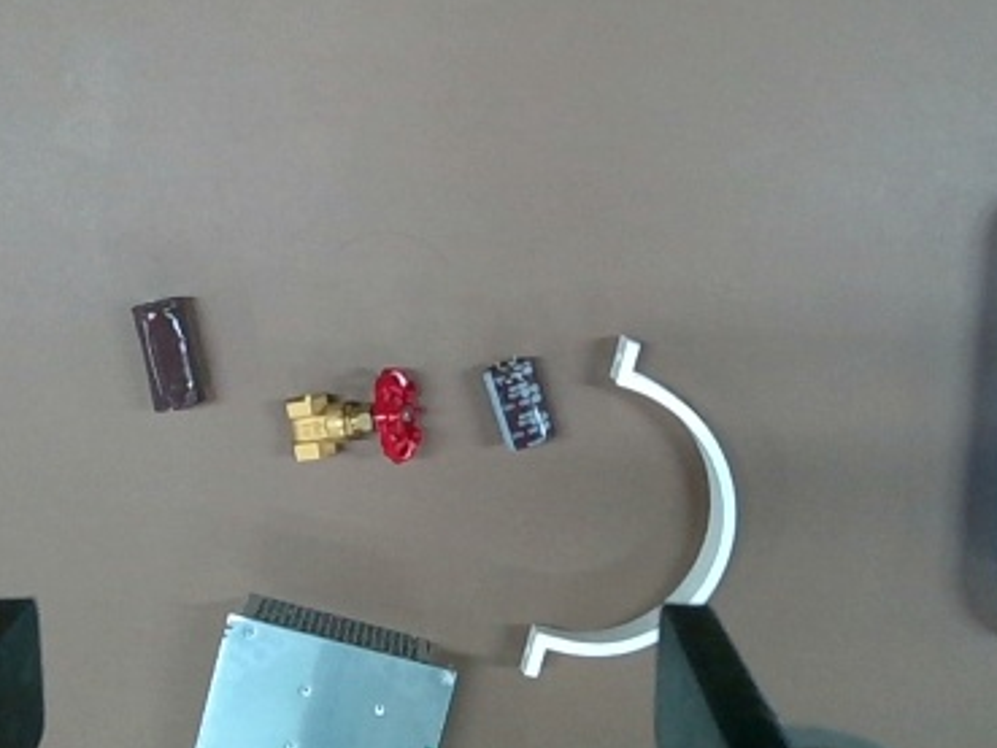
The straight-line distance between the gripper tips and the red handwheel is 16.0 inches.
